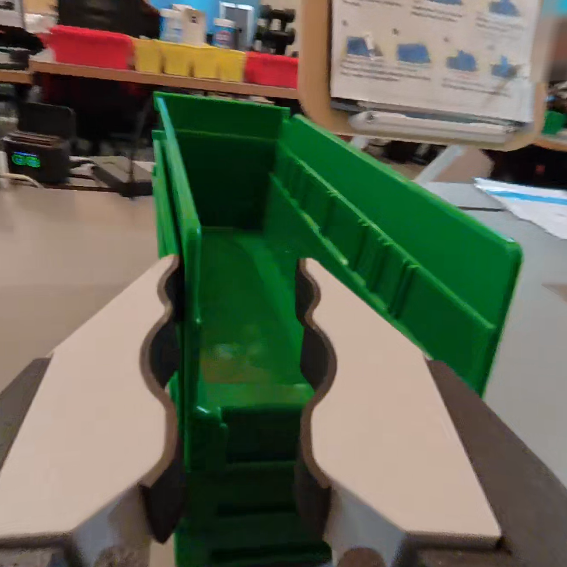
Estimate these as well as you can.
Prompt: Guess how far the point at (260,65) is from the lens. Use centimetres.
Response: 193.5 centimeters

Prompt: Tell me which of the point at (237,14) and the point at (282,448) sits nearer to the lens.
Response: The point at (282,448)

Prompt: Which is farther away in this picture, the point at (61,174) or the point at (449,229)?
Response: The point at (61,174)

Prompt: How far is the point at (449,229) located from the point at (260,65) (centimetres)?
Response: 195.4 centimeters

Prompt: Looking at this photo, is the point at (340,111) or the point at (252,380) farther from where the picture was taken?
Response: The point at (340,111)

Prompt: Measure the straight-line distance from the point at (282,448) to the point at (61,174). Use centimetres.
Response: 58.3 centimeters

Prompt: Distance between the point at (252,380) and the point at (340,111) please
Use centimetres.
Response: 41.0 centimeters

